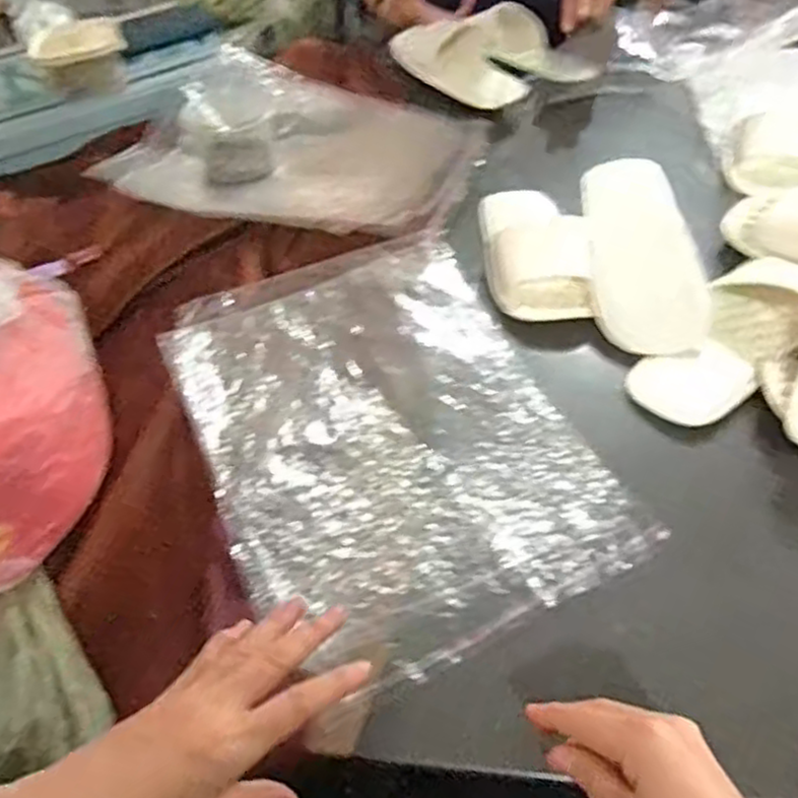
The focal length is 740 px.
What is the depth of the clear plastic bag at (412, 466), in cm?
63.1
